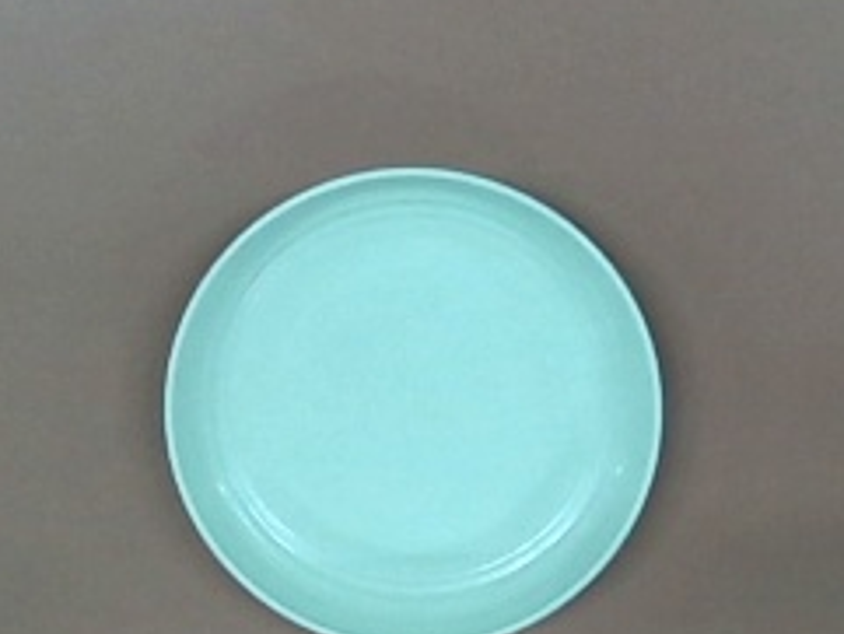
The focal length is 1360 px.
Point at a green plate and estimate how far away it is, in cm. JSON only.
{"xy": [411, 408], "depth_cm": 56.0}
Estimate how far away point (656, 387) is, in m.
0.535
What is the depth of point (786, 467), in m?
0.565
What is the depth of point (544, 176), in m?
0.548
